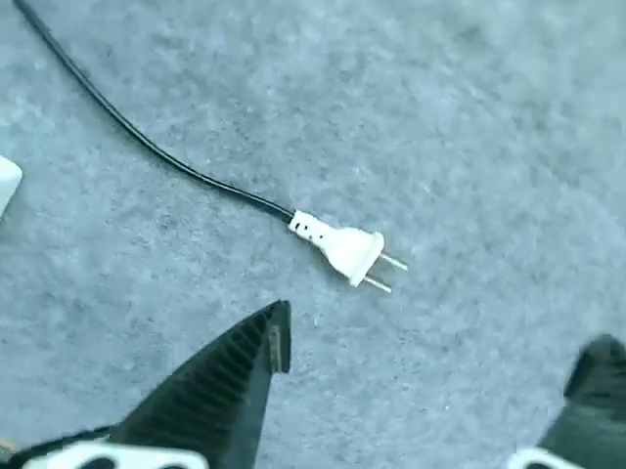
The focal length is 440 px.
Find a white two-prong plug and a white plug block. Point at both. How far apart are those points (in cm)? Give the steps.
White two-prong plug: pixel (350, 249), depth ~ 18.8 cm
White plug block: pixel (10, 170), depth ~ 17.1 cm
Offset across the image ~ 13.7 cm
Depth offset = 18.8 - 17.1 = 1.7 cm
Distance = sqrt(offset across the image**2 + depth offset**2) = sqrt(13.7**2 + 1.7**2) = 13.8 cm
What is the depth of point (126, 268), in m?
0.19
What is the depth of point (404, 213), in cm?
19.0
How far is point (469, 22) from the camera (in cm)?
17.1
